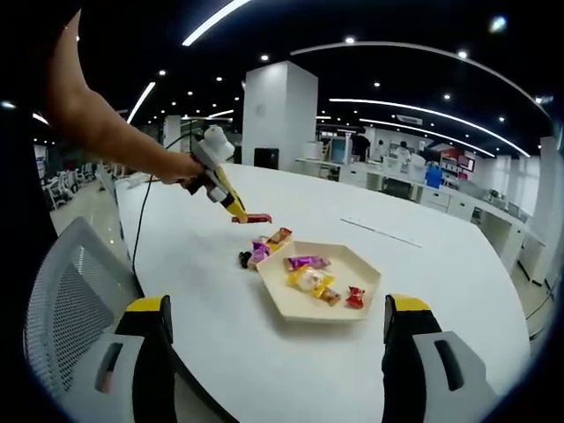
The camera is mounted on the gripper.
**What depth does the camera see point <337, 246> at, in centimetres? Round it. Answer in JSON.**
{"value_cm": 38}

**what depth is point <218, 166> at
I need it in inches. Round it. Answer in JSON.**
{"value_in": 15}

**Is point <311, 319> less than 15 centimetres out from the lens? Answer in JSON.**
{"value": false}

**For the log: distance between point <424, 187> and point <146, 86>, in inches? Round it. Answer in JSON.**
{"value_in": 224}

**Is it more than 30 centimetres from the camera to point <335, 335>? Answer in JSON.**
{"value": false}

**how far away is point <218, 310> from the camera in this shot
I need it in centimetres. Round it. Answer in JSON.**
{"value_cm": 24}

